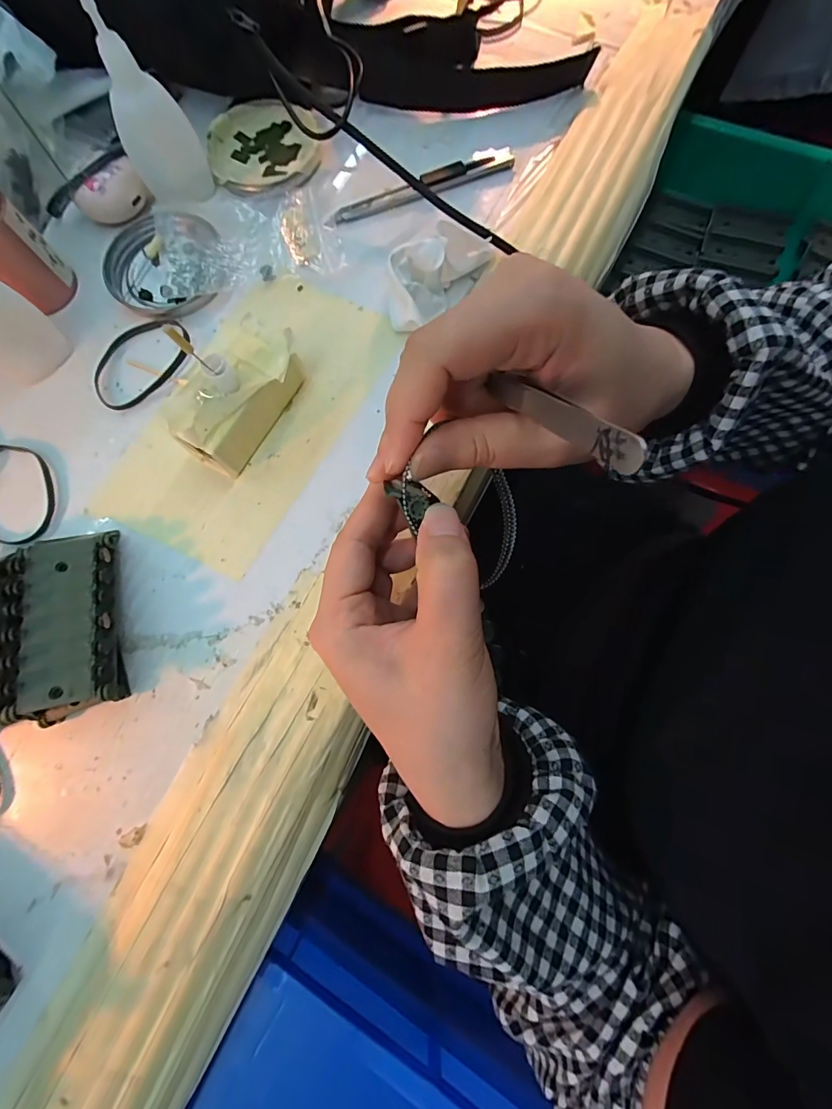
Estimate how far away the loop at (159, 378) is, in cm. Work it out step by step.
Edges: (96, 396), (183, 327)
Real size ~ 7.2 cm
Size in the image = sqrt((183 - 96)**2 + (396 - 327)**2) = 111 px
Focal length ~ 430 px
Depth = focal length * real size / size in the image = 430 * 7.2 / 111 = 27.9 cm
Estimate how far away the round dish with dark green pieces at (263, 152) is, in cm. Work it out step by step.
Edges: (206, 146), (320, 147)
Real size ~ 8.3 cm
Size in the image = sqrt((320 - 206)**2 + (147 - 146)**2) = 114 px
Depth = focal length * real size / size in the image = 430 * 8.3 / 114 = 31.3 cm
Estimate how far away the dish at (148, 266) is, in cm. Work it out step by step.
Edges: (109, 292), (217, 292)
Real size ~ 7.3 cm
Size in the image = 217 - 109 = 108 px
Depth = focal length * real size / size in the image = 430 * 7.3 / 108 = 29.1 cm
